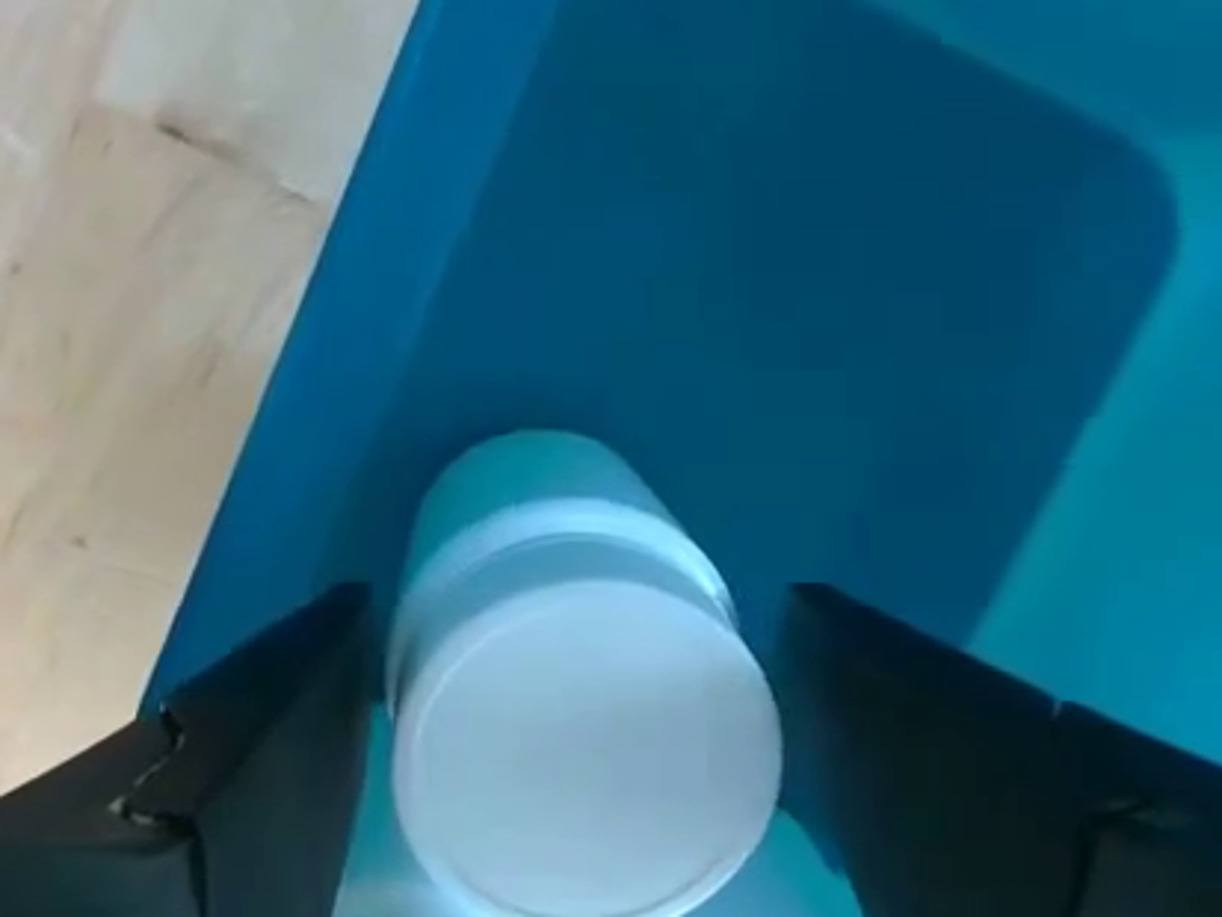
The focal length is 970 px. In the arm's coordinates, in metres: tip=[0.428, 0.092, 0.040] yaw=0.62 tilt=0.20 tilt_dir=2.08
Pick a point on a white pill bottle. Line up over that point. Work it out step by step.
White pill bottle: pixel (578, 681)
Going straight down, the gripper lands at: (599, 635)
Offset right in the image ~ -0.005 m
Offset up in the image ~ 0.003 m
Image right, in the arm's axes = (cos(yaw), sin(yaw)) = (cos(0.62), sin(0.62)) = (0.814, 0.581)
Image up, in the arm's axes = (-sin(yaw), cos(yaw)) = (-0.581, 0.814)
Move = offset right * image right + offset up * image up = -0.005 * (0.814, 0.581) + 0.003 * (-0.581, 0.814) = (-0.006, 0.000) m
Target = tip + move = (0.428, 0.092) + (-0.006, 0.000) = (0.422, 0.092) m
Distance to move = sqrt((-0.006)**2 + 0.000**2) = 0.006 m
Lined up before moving (within 0.02 m)? 0.006 < 0.02, so yes
